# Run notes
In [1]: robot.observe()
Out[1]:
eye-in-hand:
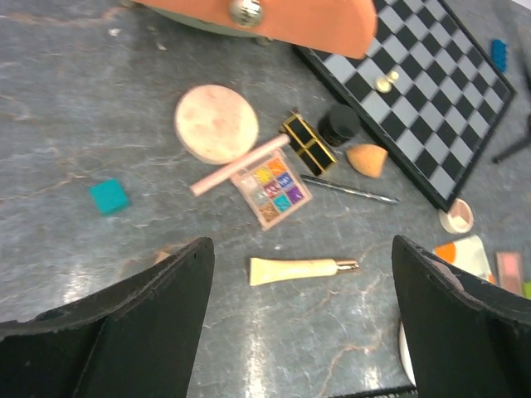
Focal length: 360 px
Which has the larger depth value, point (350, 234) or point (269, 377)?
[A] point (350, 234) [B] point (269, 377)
A

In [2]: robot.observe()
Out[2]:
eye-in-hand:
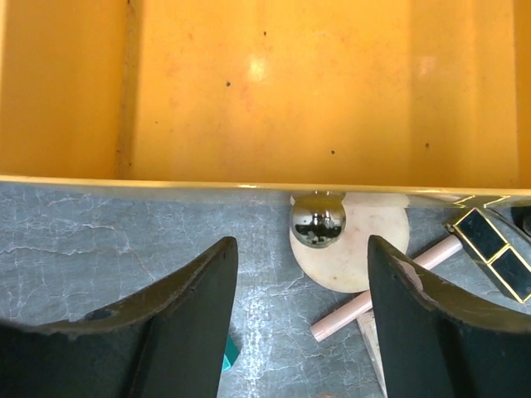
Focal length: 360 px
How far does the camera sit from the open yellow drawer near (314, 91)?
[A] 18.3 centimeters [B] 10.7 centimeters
A

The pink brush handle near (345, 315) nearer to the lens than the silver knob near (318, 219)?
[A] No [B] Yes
A

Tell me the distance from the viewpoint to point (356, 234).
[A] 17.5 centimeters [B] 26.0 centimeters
B

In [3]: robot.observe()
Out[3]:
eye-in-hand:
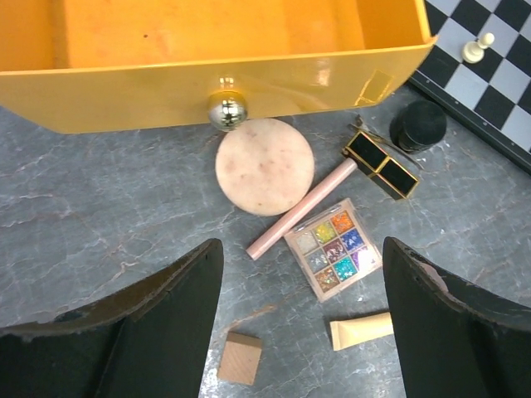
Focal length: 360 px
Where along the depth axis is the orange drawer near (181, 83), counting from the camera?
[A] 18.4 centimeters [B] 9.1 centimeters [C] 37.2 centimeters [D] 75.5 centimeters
A

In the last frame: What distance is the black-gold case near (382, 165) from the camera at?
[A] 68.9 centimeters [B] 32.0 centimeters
B

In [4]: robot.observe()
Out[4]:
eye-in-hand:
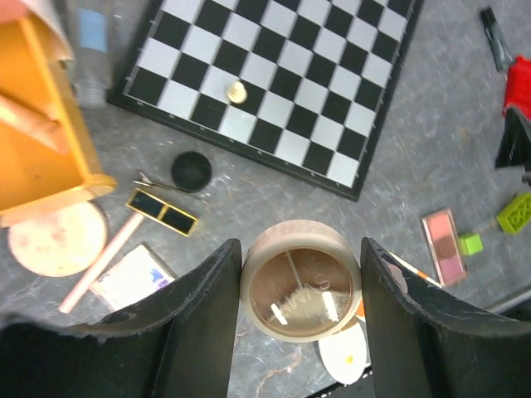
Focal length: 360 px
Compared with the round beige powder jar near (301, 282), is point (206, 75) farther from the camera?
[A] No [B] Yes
B

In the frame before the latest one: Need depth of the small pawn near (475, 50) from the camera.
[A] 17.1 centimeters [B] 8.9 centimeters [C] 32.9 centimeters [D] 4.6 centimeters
C

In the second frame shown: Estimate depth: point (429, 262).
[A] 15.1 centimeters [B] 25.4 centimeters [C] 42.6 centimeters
B

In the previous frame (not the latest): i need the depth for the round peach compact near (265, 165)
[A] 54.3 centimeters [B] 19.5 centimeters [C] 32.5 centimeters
C

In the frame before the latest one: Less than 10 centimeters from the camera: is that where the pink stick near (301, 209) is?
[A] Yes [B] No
B

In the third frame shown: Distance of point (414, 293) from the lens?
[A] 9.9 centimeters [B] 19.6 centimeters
A

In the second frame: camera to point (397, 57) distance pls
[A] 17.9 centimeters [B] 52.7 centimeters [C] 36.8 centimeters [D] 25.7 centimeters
A

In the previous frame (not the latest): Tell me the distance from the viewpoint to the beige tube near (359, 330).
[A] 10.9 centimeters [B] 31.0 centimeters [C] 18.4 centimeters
B

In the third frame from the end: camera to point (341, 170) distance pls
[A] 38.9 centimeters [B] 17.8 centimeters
B

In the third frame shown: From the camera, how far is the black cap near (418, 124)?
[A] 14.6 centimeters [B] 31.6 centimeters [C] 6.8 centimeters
B

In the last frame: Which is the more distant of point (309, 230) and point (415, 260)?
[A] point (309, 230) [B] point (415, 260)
B

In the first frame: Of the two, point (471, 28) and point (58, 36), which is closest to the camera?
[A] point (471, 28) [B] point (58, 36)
B

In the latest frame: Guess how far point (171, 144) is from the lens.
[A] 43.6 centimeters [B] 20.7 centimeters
A

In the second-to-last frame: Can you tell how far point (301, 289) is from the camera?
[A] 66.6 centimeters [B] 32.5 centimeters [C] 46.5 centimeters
B

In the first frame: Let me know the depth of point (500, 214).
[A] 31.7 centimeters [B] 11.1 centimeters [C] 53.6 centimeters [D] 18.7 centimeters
C

